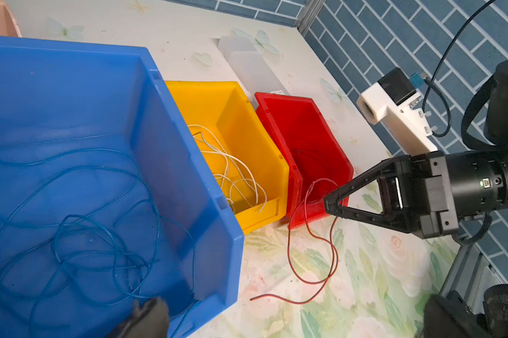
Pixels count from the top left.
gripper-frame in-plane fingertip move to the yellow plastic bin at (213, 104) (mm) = left by 110, down by 27
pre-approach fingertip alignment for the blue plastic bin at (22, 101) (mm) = left by 228, up by 21
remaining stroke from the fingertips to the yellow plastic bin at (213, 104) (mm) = 289
